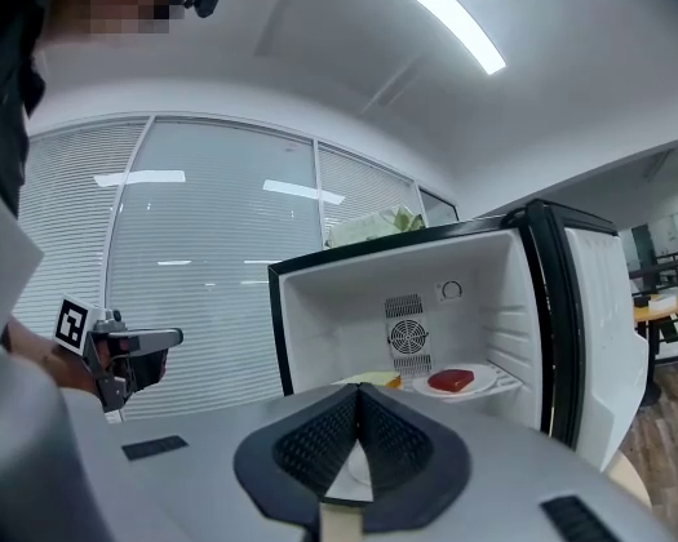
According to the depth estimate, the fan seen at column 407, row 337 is 426mm from the camera.
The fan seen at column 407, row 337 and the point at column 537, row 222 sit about 349mm from each other.
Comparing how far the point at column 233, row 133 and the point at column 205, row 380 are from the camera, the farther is the point at column 233, row 133.
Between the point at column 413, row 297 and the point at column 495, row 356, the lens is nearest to the point at column 495, row 356.
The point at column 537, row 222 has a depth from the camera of 182mm.
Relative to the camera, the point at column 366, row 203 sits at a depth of 1467mm.
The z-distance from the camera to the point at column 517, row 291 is 223mm.
